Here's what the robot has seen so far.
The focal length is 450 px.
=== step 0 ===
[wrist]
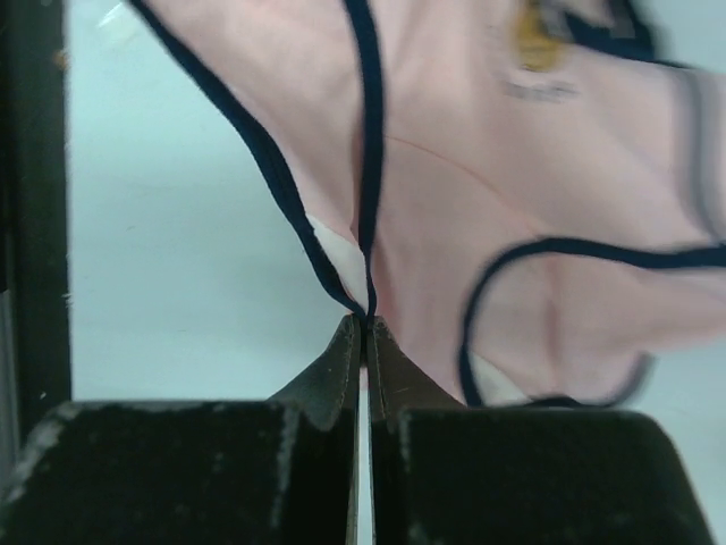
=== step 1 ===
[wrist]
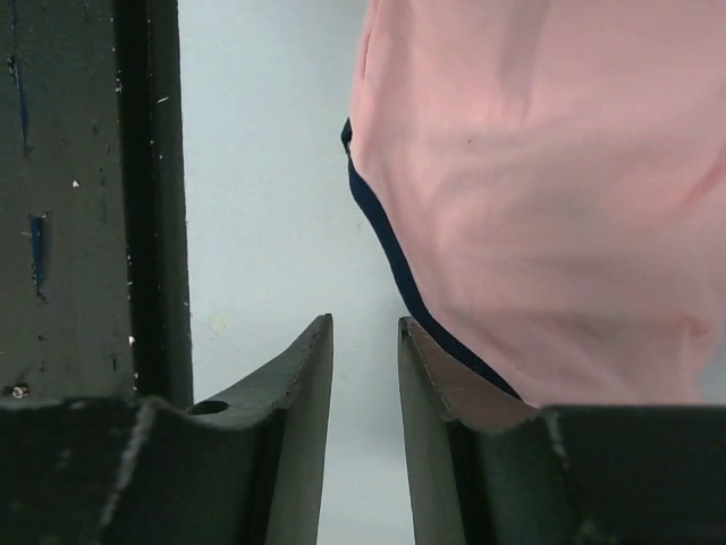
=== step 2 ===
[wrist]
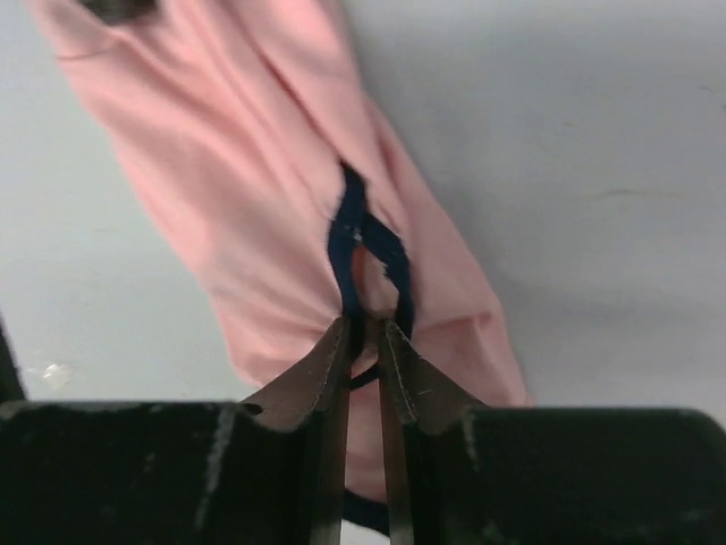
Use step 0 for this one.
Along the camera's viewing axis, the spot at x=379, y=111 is 15.5 centimetres out.
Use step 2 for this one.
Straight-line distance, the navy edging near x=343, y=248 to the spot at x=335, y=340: 3.0 centimetres.
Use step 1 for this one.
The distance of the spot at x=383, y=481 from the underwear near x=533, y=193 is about 15.4 centimetres.
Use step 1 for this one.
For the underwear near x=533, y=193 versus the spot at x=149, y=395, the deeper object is the spot at x=149, y=395.
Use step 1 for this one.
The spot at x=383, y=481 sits 22.0 centimetres from the camera.
